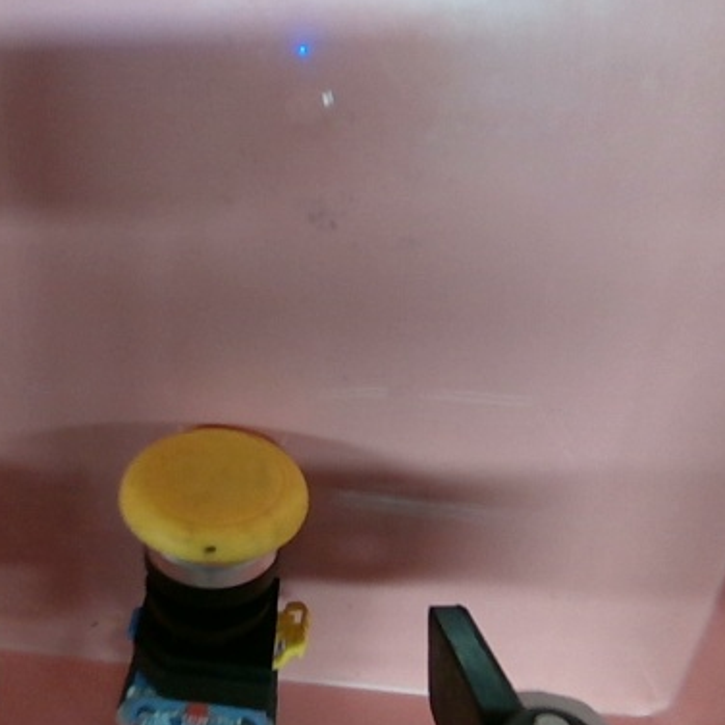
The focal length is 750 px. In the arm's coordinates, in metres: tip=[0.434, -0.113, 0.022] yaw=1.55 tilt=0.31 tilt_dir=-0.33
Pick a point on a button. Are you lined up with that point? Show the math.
Button: at (211, 600)
Going straight down, the gripper lands at: (210, 621)
Error right in the picture ≈ 0.001 m
Error up in the picture ≈ 0.008 m
Picture right, in the arm's axes = (cos(yaw), sin(yaw)) = (cos(1.55), sin(1.55)) = (0.021, 1.000)
Picture up, in the arm's axes = (-sin(yaw), cos(yaw)) = (-1.000, 0.021)
Move = error right · picture right + error up · picture up = 0.001 · (0.021, 1.000) + 0.008 · (-1.000, 0.021) = (-0.008, 0.001) m
Target = tip + move = (0.434, -0.113) + (-0.008, 0.001) = (0.426, -0.112) m
Distance to move = √((-0.008)² + 0.001²) = 0.008 m
Lined up (within 0.02 m)? 0.008 < 0.02, so yes
